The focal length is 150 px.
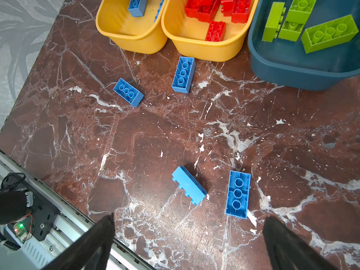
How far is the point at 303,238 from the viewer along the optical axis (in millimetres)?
217

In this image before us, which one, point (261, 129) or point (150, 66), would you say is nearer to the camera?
point (261, 129)

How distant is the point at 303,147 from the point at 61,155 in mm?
519

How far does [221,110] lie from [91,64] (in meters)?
0.369

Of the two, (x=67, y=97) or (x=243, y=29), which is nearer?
(x=243, y=29)

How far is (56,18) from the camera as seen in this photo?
0.509 m

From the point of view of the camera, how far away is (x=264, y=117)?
0.867 feet

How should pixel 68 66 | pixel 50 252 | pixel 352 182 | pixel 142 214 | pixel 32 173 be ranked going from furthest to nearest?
1. pixel 68 66
2. pixel 32 173
3. pixel 50 252
4. pixel 142 214
5. pixel 352 182

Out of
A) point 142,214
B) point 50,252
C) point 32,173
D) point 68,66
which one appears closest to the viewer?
point 142,214

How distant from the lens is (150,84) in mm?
352

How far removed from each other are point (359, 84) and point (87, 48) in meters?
0.597

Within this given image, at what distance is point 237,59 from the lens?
300mm

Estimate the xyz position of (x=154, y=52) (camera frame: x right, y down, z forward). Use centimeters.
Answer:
(-5.7, -17.6, 35.3)

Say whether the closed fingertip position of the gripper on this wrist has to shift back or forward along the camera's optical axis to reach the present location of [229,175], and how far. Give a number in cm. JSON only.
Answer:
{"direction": "forward", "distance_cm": 14.7}

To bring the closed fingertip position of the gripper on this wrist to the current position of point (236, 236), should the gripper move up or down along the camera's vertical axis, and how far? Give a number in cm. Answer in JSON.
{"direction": "down", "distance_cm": 10.4}

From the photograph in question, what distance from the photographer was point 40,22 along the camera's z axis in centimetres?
54.8

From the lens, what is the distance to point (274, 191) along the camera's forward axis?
0.239m

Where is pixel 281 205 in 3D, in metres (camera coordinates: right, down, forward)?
(0.161, 0.105, 0.233)

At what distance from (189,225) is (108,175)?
0.654 feet

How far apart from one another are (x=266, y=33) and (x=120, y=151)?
36.0 cm

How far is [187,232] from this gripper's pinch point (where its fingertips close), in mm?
207

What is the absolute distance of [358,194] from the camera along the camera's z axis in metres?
0.206

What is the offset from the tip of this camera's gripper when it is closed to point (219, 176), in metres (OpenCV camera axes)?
(0.067, 0.020, 0.175)

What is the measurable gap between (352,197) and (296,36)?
0.831 feet

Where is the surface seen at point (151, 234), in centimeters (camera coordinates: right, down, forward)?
(-5.3, 17.6, 28.7)

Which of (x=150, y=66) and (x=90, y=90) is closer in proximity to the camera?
(x=150, y=66)

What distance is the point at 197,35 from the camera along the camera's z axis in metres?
0.333
